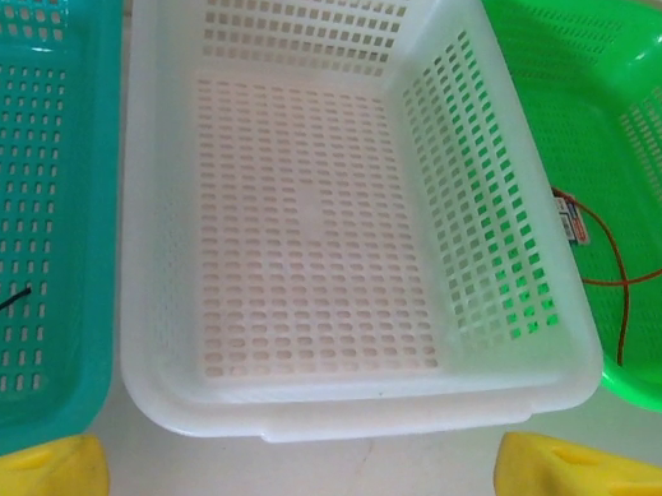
- In terms of the image's left and right, which way does the white basket @ (292, 223) go to reach the teal basket @ (24, 147)?
- left
- Down or up in the picture: which way must the teal basket @ (24, 147) go to end up at the white basket @ (292, 223)?
- down
- Would the gripper's fingertips be past the teal basket @ (24, 147) after a 0.4 m push forward? Reply YES or NO.
- YES
